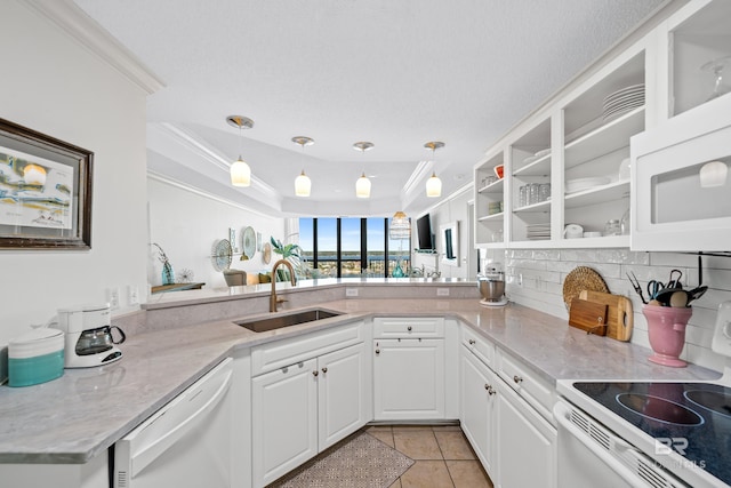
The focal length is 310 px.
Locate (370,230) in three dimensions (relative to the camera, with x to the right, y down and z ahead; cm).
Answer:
(15, -41, 939)

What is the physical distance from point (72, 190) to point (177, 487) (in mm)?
1259

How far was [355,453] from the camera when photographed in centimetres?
207

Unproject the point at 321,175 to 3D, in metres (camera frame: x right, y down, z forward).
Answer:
(-0.74, -1.16, 5.28)

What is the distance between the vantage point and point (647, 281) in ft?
4.86

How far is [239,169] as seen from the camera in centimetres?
229

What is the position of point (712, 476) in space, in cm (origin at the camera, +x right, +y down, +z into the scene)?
(71, 48, 64)

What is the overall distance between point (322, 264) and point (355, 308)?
23.1 ft

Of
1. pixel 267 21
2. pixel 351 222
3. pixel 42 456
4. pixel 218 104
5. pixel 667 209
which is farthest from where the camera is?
pixel 351 222

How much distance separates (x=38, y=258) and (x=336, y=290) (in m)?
1.97

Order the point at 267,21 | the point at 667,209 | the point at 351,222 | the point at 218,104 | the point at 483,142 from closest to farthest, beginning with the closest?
the point at 667,209 < the point at 267,21 < the point at 218,104 < the point at 483,142 < the point at 351,222

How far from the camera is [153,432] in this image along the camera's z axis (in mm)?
945

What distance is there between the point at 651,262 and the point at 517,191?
91 centimetres

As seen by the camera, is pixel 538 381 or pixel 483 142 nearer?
pixel 538 381

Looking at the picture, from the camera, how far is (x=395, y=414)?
2.29m

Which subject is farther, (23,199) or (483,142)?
(483,142)

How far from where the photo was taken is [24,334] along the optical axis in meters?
1.13

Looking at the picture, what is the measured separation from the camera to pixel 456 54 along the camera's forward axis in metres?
1.47

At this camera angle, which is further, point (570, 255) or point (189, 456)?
point (570, 255)

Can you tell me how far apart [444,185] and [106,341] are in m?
3.99

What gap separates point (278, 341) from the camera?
1.74m

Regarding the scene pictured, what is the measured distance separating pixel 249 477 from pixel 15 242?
1453 mm

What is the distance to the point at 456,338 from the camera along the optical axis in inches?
89.8
